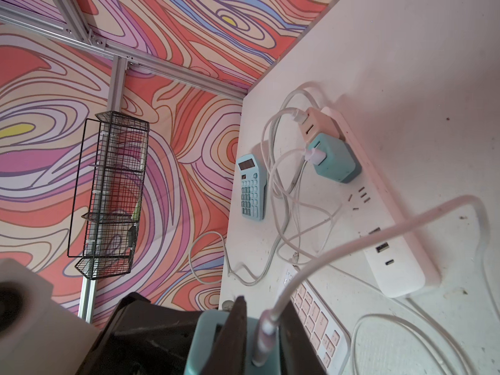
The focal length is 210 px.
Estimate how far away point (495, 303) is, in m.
0.14
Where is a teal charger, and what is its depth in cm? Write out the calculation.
Location: (340, 167)
Edges: (327, 177), (341, 140)
Size in pixels = sqrt((341 - 327)^2 + (177 - 140)^2) = 40 px
Physical size: about 4.2 cm
Distance from the camera = focal length * physical size / size in pixels = 210 * 4.2 / 40 = 22.1 cm
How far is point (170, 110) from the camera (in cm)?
68.1
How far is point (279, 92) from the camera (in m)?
0.49
